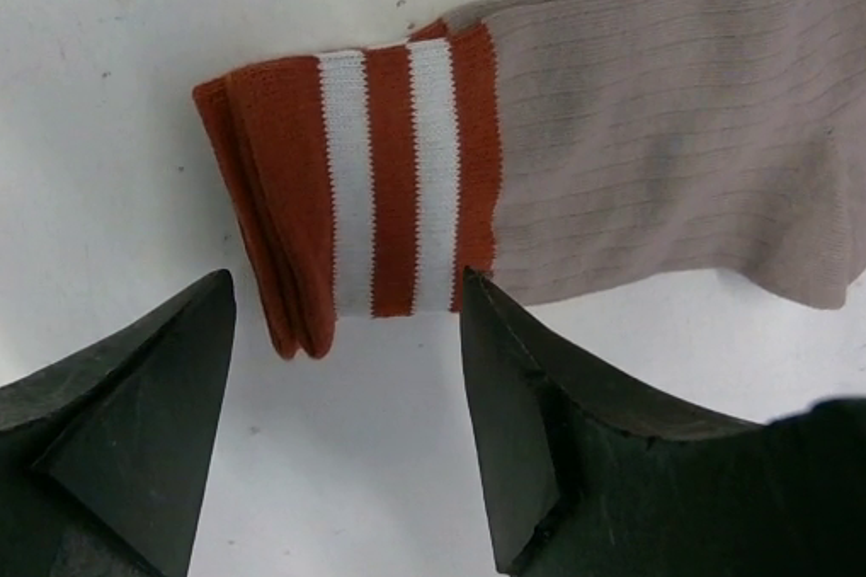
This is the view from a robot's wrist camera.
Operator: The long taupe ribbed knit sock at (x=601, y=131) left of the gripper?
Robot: No
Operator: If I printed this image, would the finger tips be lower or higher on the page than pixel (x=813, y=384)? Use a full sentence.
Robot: In the image, the finger tips appear higher than pixel (x=813, y=384).
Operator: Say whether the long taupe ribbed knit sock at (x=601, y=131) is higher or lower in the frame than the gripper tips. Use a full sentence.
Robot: The long taupe ribbed knit sock at (x=601, y=131) is higher in the frame.
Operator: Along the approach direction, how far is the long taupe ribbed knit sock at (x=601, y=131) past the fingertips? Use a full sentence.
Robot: Only counting the approach direction, the long taupe ribbed knit sock at (x=601, y=131) is forward of the fingertip plane by 37 mm.
